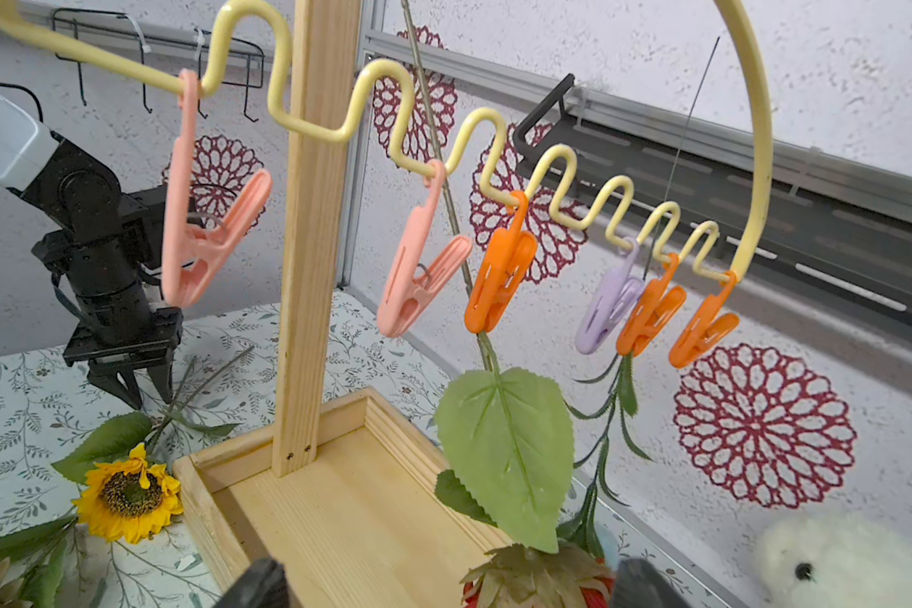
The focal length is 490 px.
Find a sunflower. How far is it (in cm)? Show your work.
Location: (129, 504)
Opposite edges: (99, 464), (154, 533)
Size in the image = √((154 − 99)² + (533 − 464)²) = 88 px
True size ≈ 7.9 cm
Distance from the camera = focal length × true size / size in the image = 490 × 7.9 / 88 = 44.0 cm
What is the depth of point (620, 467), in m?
0.655
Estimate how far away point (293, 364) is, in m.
0.482
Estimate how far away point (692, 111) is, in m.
0.514
